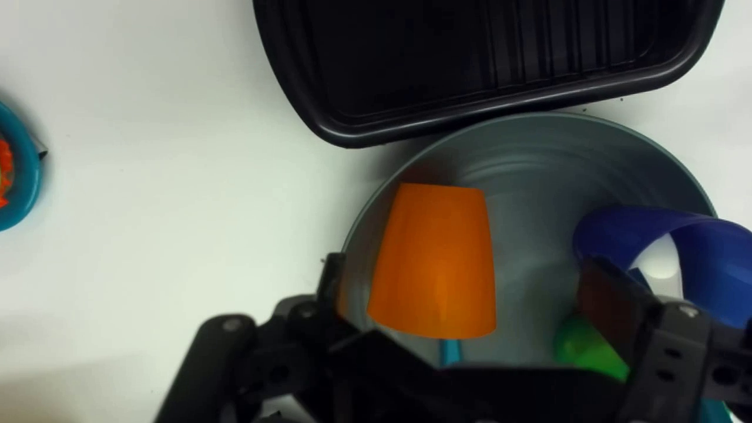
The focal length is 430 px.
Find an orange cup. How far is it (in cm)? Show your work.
Pixel: (437, 258)
Opposite edges: (429, 338), (443, 186)
Apparent span = sqrt((443 - 429)^2 + (338 - 186)^2) = 153 px
Actual span ≈ 8.2 cm
Depth = focal length * actual span / apparent span = 430 * 8.2 / 153 = 23.0 cm
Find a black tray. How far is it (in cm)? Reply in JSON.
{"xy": [399, 127], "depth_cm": 24.9}
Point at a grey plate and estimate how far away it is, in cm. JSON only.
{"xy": [540, 175], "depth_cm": 27.9}
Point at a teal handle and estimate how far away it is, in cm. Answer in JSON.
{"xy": [450, 352], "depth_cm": 31.7}
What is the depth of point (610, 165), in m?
0.269
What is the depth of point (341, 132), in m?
0.251
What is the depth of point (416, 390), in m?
0.080
